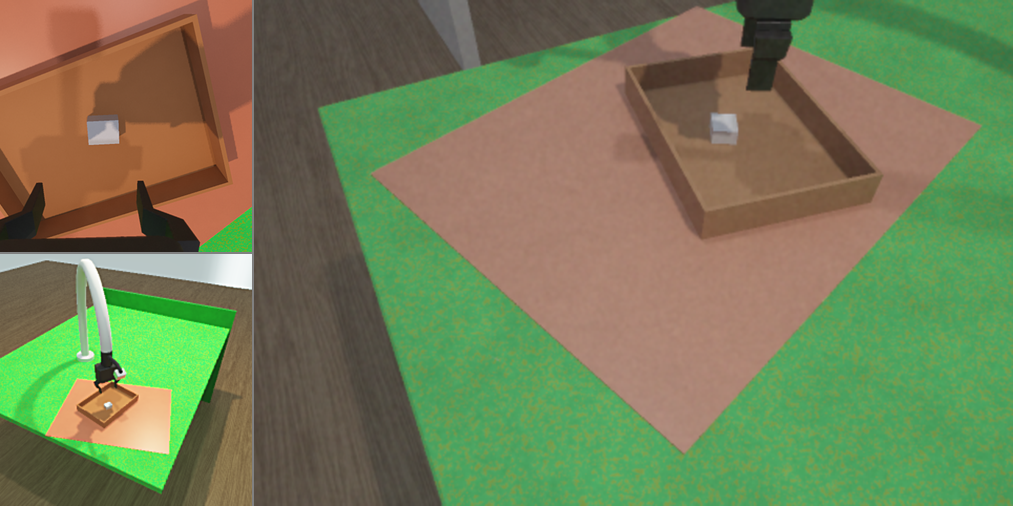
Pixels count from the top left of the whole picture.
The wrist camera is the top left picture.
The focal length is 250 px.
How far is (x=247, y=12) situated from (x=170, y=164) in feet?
0.477

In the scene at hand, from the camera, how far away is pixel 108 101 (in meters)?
0.223

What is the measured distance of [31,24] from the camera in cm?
19.6

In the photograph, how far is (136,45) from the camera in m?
0.206

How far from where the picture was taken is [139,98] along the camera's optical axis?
0.737ft

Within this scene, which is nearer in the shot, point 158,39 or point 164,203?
point 158,39

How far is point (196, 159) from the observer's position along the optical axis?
0.836ft

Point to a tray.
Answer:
[55, 136]

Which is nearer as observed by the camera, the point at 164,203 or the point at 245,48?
the point at 245,48

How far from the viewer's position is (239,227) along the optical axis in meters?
0.303

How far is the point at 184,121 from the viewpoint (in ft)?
0.778

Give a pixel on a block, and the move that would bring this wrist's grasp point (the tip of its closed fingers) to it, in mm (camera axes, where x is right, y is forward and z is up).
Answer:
(103, 129), offset (4, 48, 42)

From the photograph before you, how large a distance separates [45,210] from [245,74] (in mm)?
235

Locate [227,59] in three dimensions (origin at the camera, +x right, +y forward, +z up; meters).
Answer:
(0.086, 0.220, 0.056)

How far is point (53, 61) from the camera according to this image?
0.683 feet

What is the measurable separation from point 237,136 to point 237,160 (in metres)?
0.028

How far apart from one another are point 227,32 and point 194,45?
4.1 cm

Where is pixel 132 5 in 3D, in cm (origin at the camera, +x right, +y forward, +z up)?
(0.5, 19.7, 9.2)
